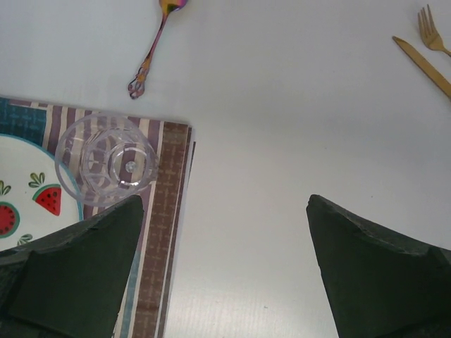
**Question:** If a tracker's offset is estimated x minus true x (rightward positive), and it put the estimate on the fork @ (x=431, y=38) when the truth was the rainbow spoon @ (x=138, y=89), is the offset negative or positive?
**Answer:** positive

**Question:** In a left-right flipped copy of this picture, which side would the fork @ (x=431, y=38) be on relative to the rainbow spoon @ (x=138, y=89), right or left?
**Answer:** left

**Question:** Does a band rising from the image's bottom edge touch the rainbow spoon @ (x=138, y=89) before it touches the fork @ (x=431, y=38)?
**Answer:** yes

**Question:** After a quarter turn to the right, which edge would the placemat @ (x=38, y=122) be closer to, the top or bottom?
**Answer:** top

**Question:** Looking at this photo's reflection in a mirror, which side of the picture is the placemat @ (x=38, y=122) on, right or left?
**Answer:** right

